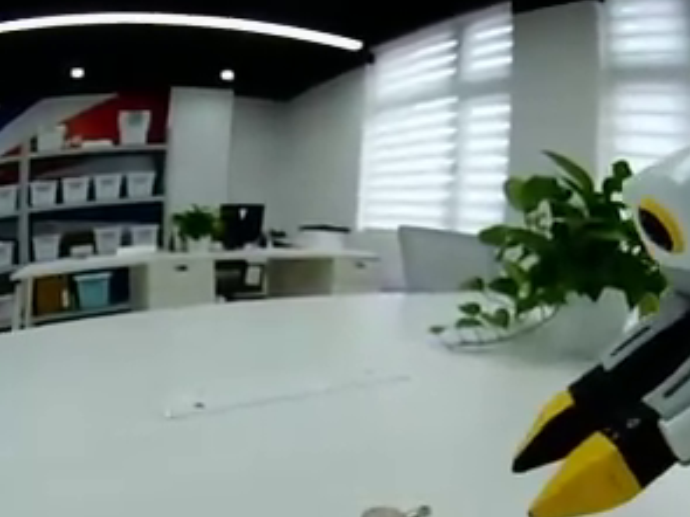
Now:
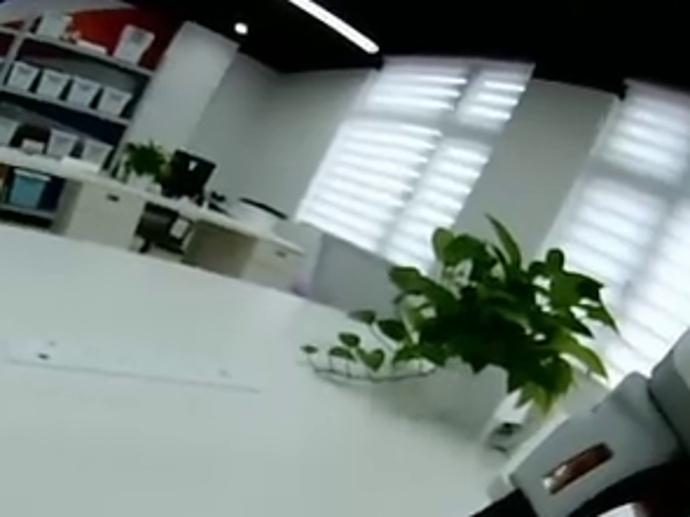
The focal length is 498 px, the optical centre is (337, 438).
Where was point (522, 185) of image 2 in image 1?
[553, 118]
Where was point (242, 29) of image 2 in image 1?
[228, 75]
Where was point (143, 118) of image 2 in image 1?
[176, 188]
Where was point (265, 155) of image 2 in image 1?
[305, 180]
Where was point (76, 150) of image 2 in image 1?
[125, 239]
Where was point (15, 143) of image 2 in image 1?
[64, 254]
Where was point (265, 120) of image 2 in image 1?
[290, 148]
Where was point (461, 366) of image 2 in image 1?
[580, 298]
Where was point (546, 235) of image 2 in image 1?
[595, 155]
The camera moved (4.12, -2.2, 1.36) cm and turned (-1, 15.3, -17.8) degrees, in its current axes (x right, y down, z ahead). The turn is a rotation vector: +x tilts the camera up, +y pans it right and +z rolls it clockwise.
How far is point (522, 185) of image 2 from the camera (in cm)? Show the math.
In image 1: (553, 118)
Lens distortion: too large to triangulate
Estimated depth ≈ 254.9 cm
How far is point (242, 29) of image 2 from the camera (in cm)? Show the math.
In image 1: (228, 75)
Lens distortion: too large to triangulate
Estimated depth ≈ 383.4 cm
